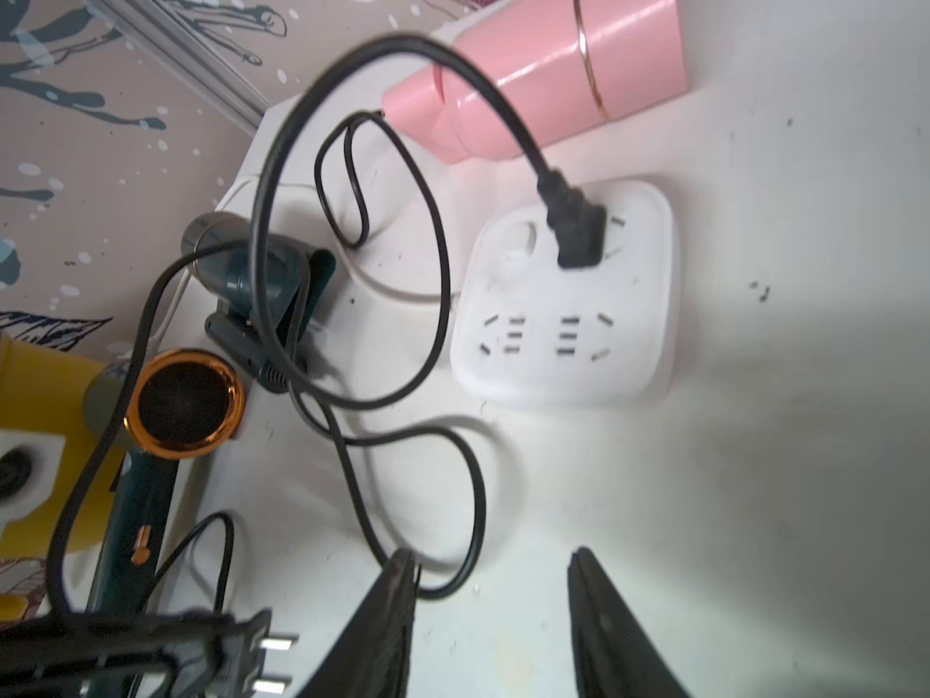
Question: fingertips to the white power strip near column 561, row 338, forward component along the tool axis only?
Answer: 3.3 inches.

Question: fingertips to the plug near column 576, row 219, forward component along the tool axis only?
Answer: 3.7 inches.

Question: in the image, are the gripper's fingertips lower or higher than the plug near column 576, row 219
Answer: Lower.

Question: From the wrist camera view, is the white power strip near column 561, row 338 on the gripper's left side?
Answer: No.

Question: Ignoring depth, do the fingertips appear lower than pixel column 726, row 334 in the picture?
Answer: Yes.

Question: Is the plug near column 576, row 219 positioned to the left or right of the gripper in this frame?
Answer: Right.

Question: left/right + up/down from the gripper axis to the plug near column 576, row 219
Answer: 1.3 inches right and 2.4 inches up.

